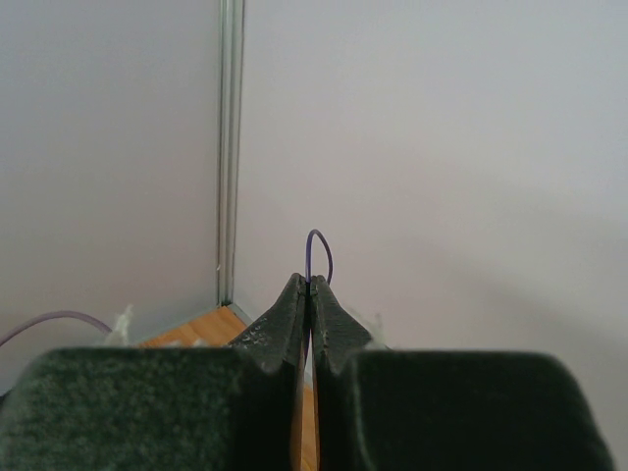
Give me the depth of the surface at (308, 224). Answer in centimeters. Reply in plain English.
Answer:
From the viewpoint of this photo, the surface at (308, 224) is 67.3 centimetres away.
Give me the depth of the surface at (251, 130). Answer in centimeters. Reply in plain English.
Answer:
From the viewpoint of this photo, the surface at (251, 130) is 72.2 centimetres away.
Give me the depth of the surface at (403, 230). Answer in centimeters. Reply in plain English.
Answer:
From the viewpoint of this photo, the surface at (403, 230) is 53.0 centimetres away.
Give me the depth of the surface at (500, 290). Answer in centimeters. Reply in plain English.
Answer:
From the viewpoint of this photo, the surface at (500, 290) is 45.0 centimetres away.
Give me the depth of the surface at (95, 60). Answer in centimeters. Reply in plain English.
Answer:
From the viewpoint of this photo, the surface at (95, 60) is 56.2 centimetres away.
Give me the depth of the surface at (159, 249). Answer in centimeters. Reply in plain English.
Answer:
From the viewpoint of this photo, the surface at (159, 249) is 77.8 centimetres away.
